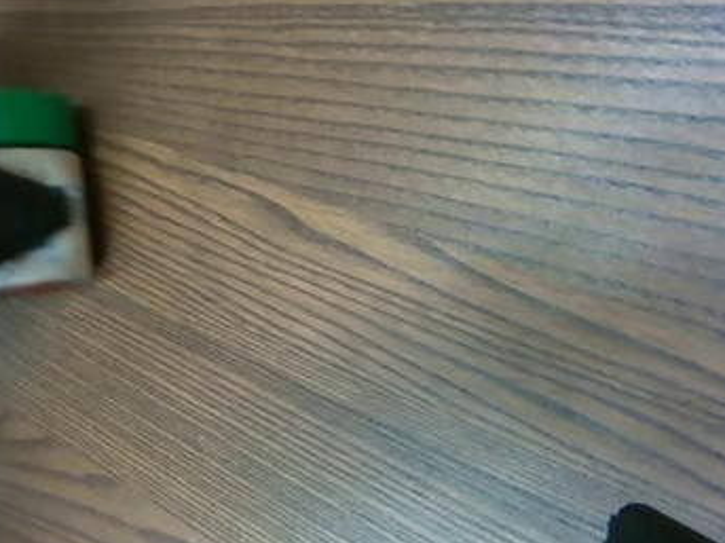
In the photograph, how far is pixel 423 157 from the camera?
252 mm

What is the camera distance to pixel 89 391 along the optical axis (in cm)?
32.8

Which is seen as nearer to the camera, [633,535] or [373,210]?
[633,535]

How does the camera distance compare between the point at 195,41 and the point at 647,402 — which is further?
the point at 195,41

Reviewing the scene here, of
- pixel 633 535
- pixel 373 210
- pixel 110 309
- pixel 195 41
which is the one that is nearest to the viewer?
pixel 633 535

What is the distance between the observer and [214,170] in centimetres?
28.8

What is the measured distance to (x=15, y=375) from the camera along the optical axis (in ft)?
1.15

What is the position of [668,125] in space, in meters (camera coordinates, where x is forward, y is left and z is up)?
(0.221, -0.092, 0.044)

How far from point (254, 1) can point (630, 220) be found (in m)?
0.16

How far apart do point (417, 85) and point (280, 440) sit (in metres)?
0.15

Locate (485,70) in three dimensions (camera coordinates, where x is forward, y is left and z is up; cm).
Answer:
(24.1, -4.1, 6.8)

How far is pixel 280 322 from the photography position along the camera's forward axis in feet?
0.92

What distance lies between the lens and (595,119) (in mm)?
229

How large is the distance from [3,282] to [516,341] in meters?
0.21

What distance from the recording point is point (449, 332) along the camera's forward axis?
0.25 metres

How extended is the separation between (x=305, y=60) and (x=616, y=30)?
10.9 centimetres

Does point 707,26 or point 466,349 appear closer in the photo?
point 707,26

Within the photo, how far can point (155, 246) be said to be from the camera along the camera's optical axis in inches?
11.96

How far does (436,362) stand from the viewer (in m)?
0.26

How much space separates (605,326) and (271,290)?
126 millimetres

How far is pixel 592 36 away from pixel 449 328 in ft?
0.35

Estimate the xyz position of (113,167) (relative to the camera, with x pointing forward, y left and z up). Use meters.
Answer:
(0.309, 0.117, 0.049)

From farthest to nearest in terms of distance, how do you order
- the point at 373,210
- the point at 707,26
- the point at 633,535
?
the point at 373,210 > the point at 707,26 > the point at 633,535
